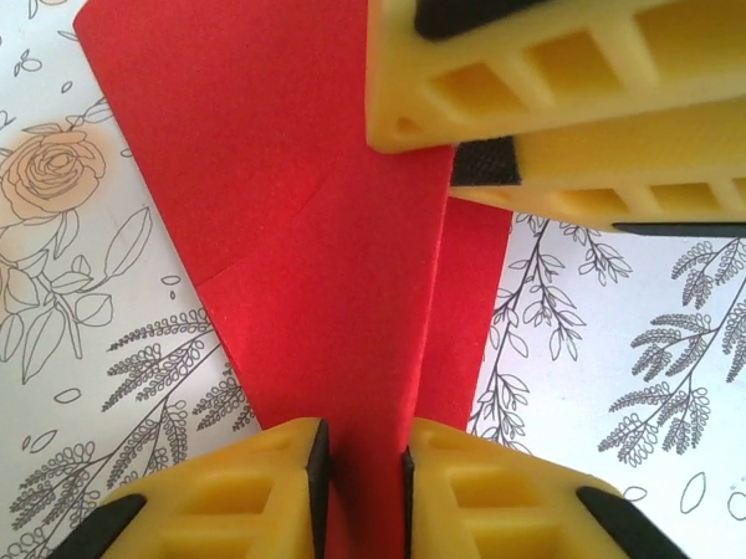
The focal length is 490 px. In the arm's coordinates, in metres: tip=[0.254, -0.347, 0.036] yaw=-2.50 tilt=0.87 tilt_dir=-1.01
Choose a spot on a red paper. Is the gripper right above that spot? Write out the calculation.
Red paper: at (228, 65)
Spot straight below the gripper: (361, 438)
Offset right in the picture: about -0.034 m
Offset up in the picture: about 0.094 m
Picture right, in the arm's axes = (cos(yaw), sin(yaw)) = (cos(-2.50), sin(-2.50)) = (-0.801, -0.598)
Picture up, in the arm's axes = (-sin(yaw), cos(yaw)) = (0.598, -0.801)
Move = offset right * picture right + offset up * picture up = -0.034 * (-0.801, -0.598) + 0.094 * (0.598, -0.801) = (0.083, -0.055) m
Goal = tip + move = (0.254, -0.347) + (0.083, -0.055) = (0.337, -0.402) m
Distance to move = sqrt(0.083^2 + (-0.055)^2) = 0.100 m
Lined up (within 0.02 m)? 0.100 >= 0.02, so no
